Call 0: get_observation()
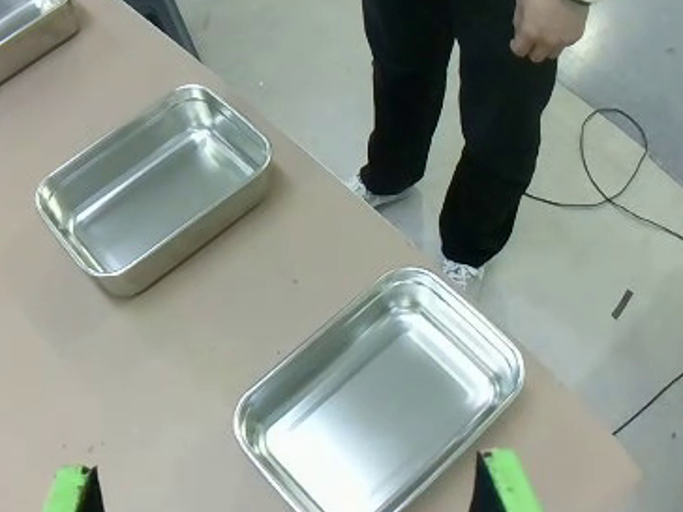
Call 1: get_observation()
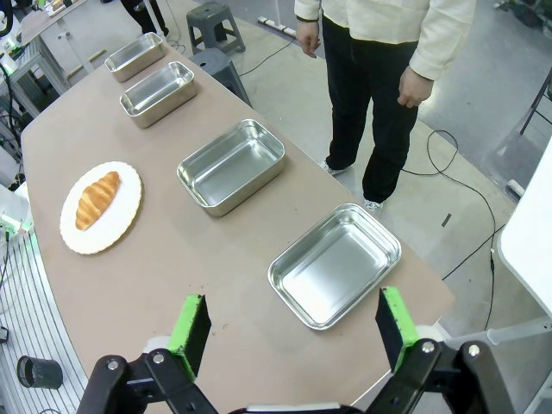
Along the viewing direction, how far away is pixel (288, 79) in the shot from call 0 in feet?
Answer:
about 6 feet
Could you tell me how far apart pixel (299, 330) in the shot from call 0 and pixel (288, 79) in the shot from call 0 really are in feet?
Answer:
about 5 feet
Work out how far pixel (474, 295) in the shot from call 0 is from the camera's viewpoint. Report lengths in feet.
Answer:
about 5 feet
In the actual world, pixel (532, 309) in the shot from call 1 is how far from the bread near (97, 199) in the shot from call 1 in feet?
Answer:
about 6 feet
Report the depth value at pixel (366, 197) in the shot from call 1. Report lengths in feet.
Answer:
about 5 feet
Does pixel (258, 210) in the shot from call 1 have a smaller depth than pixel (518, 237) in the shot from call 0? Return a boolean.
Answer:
true
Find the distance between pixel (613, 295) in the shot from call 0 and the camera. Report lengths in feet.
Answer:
about 5 feet
